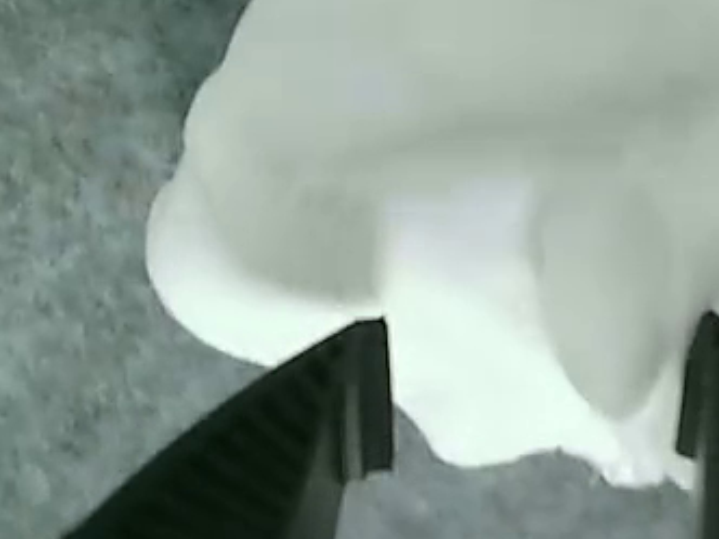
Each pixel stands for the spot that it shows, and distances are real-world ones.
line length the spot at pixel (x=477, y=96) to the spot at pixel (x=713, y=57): 0.04 m
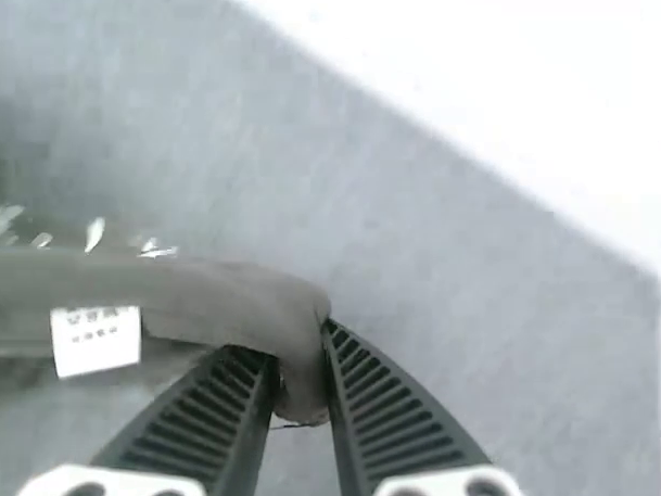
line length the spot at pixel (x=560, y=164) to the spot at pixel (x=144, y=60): 0.42 m
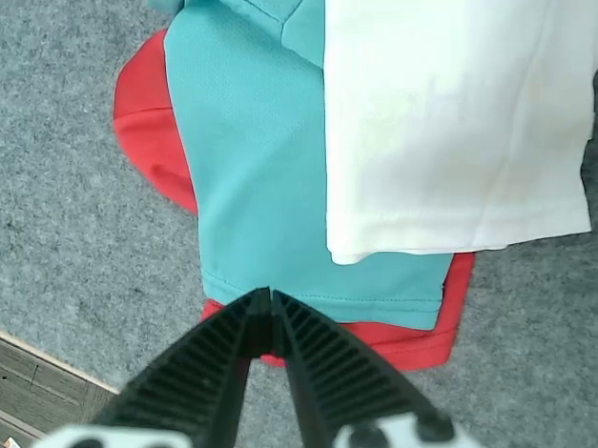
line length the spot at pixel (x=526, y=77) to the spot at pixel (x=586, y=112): 0.05 m
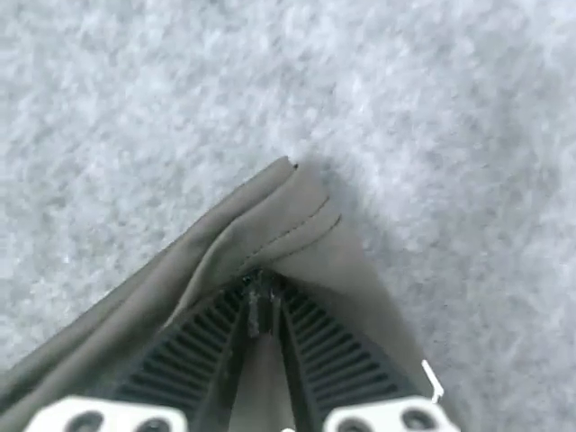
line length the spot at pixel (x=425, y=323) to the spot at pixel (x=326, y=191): 0.06 m
